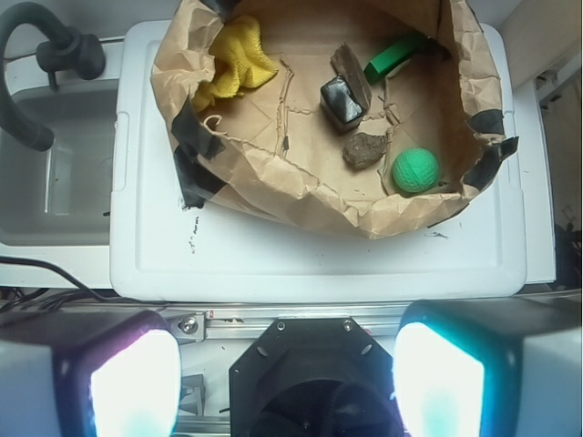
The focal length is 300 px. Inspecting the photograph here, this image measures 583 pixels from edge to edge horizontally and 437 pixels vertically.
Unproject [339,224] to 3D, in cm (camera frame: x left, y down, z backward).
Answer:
(-3.7, 0.1, -17.8)

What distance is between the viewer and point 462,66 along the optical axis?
0.199 metres

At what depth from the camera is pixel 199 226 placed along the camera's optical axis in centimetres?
28.7

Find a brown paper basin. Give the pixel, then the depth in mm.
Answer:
[301,187], 172 mm

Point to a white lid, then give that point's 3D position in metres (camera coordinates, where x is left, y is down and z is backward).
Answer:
[319, 259], at (-0.039, 0.034, -0.281)

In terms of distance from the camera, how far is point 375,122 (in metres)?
0.294

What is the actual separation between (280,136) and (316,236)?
101 mm

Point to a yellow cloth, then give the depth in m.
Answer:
[235,64], 0.255 m

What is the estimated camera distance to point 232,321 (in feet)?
0.909

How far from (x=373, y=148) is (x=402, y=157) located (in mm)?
26

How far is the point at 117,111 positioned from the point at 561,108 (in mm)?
470

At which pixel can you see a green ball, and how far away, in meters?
[415,169], 0.256 meters

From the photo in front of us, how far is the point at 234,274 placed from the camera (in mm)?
281

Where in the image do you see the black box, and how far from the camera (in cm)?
[342,99], 25.1 cm

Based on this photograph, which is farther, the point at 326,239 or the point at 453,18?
the point at 326,239

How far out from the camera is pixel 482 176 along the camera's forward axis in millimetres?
171

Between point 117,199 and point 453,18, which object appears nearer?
point 453,18

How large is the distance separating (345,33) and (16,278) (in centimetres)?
41.7

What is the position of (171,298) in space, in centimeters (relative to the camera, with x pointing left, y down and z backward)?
(9.9, 7.1, -28.0)

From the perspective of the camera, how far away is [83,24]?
0.292 m

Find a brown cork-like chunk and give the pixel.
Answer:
(366, 148)

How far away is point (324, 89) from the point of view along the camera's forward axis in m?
0.253
